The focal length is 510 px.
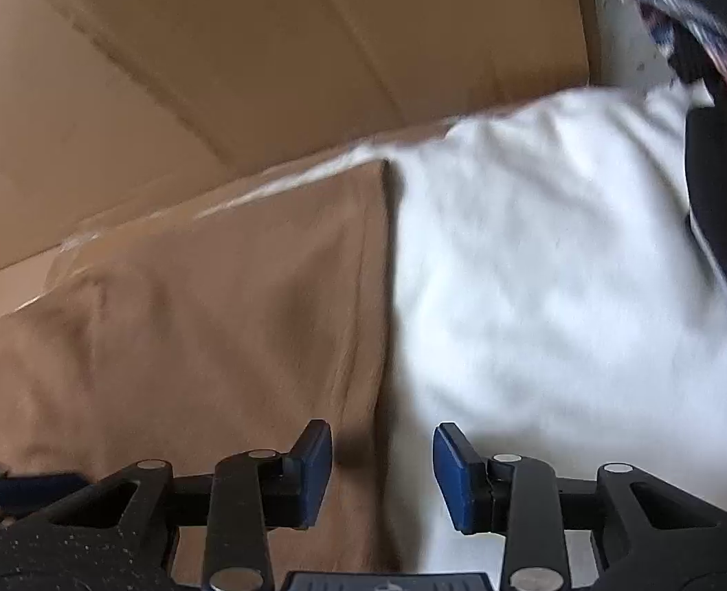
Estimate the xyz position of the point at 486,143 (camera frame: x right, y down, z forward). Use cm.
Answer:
(4.9, -6.1, 19.6)

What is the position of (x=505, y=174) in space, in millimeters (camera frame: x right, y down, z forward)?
(53, -46, 185)

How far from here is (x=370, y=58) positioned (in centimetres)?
22.6

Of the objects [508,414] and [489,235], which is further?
[489,235]

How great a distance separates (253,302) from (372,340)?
0.061 meters

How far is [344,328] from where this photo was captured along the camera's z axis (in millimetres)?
184

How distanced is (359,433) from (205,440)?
0.217 feet

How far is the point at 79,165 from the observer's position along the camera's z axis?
0.318 m

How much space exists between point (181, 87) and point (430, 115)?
5.27 inches

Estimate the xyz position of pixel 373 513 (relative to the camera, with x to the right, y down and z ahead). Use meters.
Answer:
(0.002, 0.066, 0.146)

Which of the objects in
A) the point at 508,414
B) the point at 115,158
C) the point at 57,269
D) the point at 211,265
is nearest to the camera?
the point at 508,414

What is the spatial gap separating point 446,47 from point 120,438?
0.229m

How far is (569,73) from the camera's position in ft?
0.718

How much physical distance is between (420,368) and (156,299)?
0.475 feet

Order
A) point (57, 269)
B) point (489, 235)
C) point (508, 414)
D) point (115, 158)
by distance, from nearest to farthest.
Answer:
1. point (508, 414)
2. point (489, 235)
3. point (115, 158)
4. point (57, 269)

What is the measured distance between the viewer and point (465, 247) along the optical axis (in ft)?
0.577

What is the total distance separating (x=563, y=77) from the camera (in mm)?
223

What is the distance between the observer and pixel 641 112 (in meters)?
0.181

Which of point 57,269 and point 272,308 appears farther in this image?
point 57,269

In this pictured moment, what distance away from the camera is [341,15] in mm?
204

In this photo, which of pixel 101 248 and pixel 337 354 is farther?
pixel 101 248

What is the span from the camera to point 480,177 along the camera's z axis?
0.619ft

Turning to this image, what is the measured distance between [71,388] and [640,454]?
0.257 m
